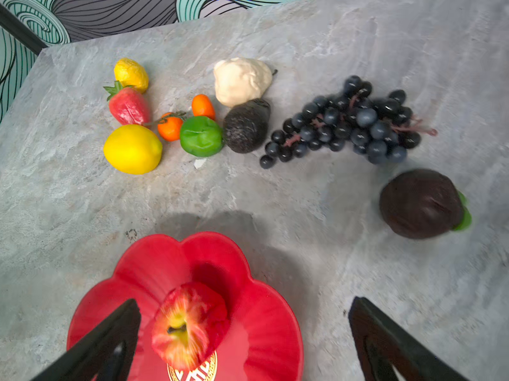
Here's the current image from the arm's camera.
Q: Quick check: width of the apple? Use cm. Reply in plain English.
A: About 6.2 cm, judging by the image.
Q: How far does the apple lie from the point of view of this shot? Use cm. Reply in plain English.
A: It's 18.8 cm away.
